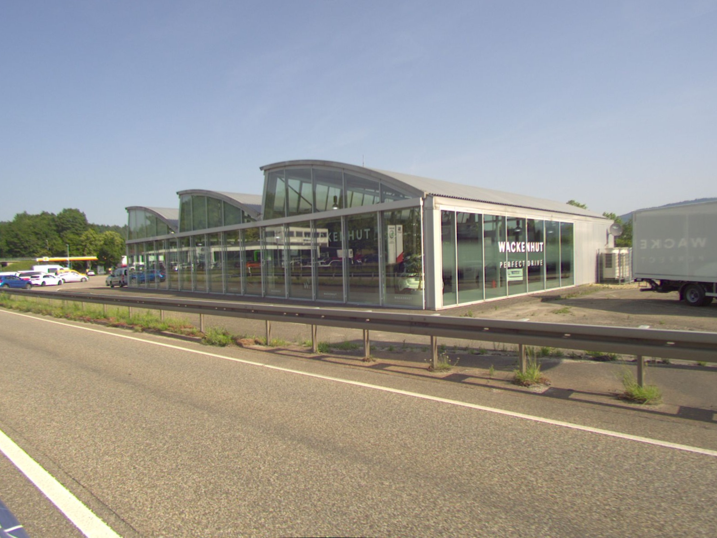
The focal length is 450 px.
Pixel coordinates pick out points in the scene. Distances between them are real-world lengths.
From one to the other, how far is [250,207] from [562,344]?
67.0 feet

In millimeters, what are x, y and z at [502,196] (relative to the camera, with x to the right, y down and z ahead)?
(7072, -3475, 22521)

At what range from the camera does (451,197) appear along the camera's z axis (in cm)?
1656

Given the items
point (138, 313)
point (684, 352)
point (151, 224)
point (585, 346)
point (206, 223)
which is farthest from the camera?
point (151, 224)

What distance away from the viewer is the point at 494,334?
6004 mm

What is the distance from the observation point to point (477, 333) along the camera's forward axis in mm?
6133

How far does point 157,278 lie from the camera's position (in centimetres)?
3244

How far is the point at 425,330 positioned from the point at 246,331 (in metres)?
6.35

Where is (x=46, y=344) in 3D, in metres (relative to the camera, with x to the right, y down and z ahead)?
(-6.75, 1.60, 9.29)

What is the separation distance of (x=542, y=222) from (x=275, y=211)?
43.5ft

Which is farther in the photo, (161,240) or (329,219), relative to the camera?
(161,240)

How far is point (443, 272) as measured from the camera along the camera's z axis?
16042 millimetres

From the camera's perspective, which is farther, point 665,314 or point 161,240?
point 161,240

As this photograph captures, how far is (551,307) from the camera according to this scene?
676 inches

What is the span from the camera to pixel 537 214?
2191 centimetres

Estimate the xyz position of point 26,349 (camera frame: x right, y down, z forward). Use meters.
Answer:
(-6.80, 1.59, 8.75)

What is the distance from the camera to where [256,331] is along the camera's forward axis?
37.9 feet

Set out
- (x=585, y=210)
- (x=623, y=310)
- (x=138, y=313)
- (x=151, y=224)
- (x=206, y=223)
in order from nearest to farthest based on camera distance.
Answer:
(x=138, y=313) → (x=623, y=310) → (x=206, y=223) → (x=585, y=210) → (x=151, y=224)

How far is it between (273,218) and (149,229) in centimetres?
1553

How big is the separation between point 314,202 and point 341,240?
7.24ft

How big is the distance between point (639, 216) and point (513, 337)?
15.5 metres

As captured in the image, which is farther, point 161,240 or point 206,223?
point 161,240

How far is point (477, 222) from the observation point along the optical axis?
18.1 m
